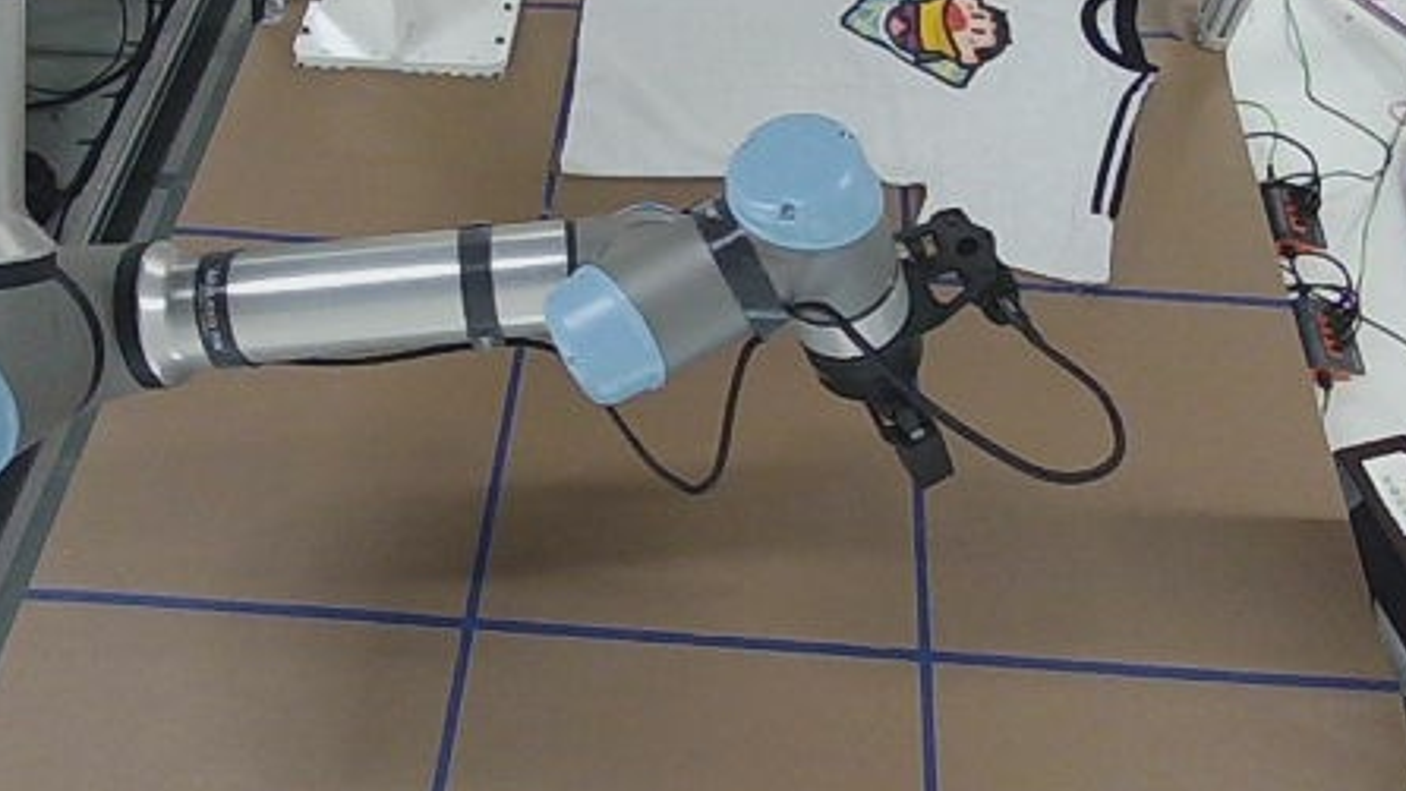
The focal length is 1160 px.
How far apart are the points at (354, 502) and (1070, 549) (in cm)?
66.2
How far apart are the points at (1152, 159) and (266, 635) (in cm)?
105.9
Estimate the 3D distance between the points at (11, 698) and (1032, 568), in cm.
89.2
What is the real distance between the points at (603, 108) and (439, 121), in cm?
19.3
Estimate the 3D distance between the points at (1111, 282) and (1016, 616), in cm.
39.7
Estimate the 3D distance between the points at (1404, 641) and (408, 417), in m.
0.97
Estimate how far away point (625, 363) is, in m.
0.62
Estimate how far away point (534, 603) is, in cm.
103.4
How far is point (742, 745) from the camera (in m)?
0.96
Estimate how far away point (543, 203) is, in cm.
129.9
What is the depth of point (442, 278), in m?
0.73
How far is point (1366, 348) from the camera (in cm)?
130.2
